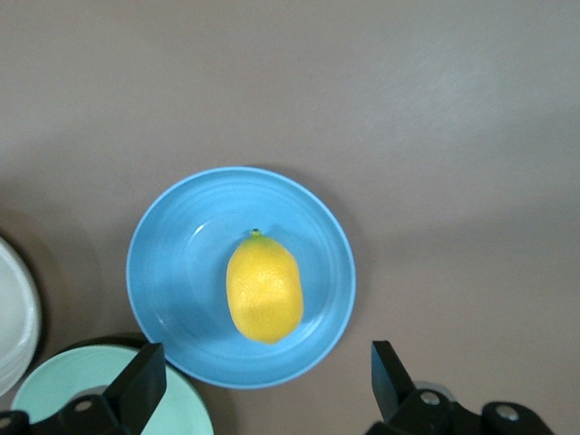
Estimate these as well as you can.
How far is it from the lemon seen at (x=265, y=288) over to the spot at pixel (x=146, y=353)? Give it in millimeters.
125 millimeters.
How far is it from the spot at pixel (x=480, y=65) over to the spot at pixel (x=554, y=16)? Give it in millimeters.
64 millimeters.
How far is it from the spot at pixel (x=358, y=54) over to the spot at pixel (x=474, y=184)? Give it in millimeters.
147 millimeters.
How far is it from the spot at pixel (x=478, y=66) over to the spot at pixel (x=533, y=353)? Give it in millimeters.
260 millimeters.
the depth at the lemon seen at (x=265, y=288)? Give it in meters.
0.254 meters.
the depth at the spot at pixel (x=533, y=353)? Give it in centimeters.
31.8 centimeters.
